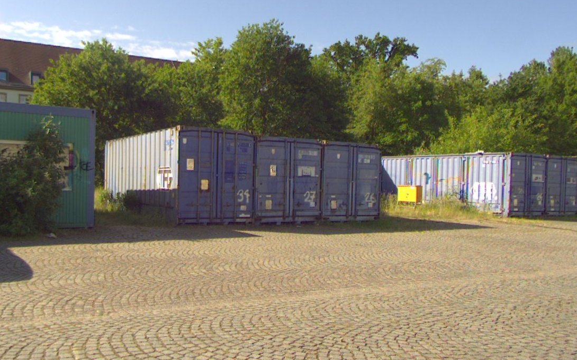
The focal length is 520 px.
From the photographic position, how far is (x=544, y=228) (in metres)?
17.5

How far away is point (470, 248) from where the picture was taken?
1229 centimetres

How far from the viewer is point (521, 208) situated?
23.5 metres

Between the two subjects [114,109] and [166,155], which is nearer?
[166,155]

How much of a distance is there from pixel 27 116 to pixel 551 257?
12.1m

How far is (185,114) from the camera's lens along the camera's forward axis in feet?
116

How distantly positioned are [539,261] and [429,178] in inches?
582

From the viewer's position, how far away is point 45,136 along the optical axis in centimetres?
1165

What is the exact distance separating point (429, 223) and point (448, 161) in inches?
321

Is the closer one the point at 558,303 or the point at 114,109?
the point at 558,303

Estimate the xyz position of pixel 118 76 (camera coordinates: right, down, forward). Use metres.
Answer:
(-10.19, -6.01, 30.22)

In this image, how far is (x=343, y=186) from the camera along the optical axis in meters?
17.7

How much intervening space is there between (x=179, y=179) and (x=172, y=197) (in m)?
0.52

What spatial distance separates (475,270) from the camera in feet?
31.8

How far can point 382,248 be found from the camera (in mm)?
11525

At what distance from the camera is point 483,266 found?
32.8 ft

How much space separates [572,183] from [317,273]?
21.2m

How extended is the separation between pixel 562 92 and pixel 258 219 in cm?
5501

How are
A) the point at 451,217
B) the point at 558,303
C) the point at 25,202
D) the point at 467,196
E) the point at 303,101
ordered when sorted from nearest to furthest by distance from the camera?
the point at 558,303
the point at 25,202
the point at 451,217
the point at 467,196
the point at 303,101

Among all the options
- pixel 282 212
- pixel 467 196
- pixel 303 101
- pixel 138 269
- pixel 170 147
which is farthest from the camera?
pixel 303 101

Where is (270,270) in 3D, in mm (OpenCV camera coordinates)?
(-304, 1396, 8428)

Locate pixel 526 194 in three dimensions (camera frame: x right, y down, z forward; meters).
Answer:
(9.82, 0.61, 23.74)

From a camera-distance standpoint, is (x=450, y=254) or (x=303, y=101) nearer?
(x=450, y=254)
